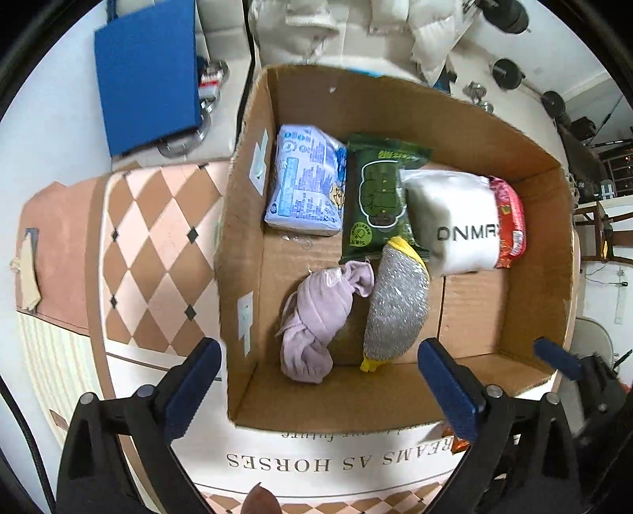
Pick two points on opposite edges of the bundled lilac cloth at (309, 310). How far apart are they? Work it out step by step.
Actual size: about 5.4 cm
Endpoints: (287, 299), (342, 327)
Size in pixels = sqrt((342 - 287)^2 + (327 - 299)^2) = 62 px
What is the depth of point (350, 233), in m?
0.223
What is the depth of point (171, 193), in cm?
22.1
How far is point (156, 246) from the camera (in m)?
0.221
